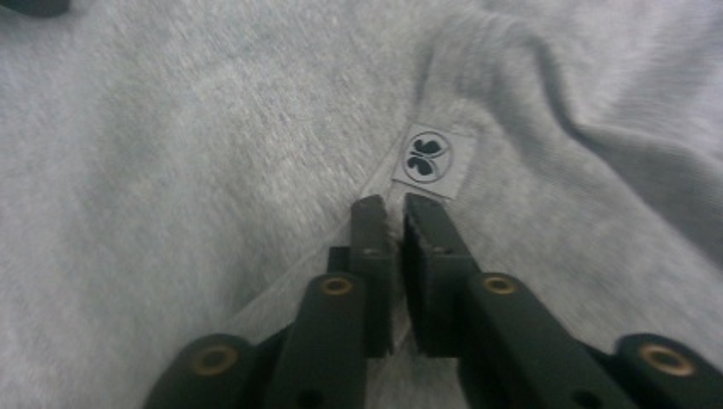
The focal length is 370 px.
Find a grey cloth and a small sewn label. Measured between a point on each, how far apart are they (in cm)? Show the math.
Grey cloth: at (207, 118), depth ≈ 13.7 cm
Small sewn label: at (437, 150), depth ≈ 12.3 cm
Difference in the image plane ≈ 8.3 cm
Depth difference = 13.7 - 12.3 = 1.4 cm
Straight-line distance = √(difference in the image plane² + depth difference²) = √(8.3² + 1.4²) = 8.4 cm
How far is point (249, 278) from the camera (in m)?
0.106
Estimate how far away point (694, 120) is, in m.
0.138
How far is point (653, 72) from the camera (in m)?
0.146
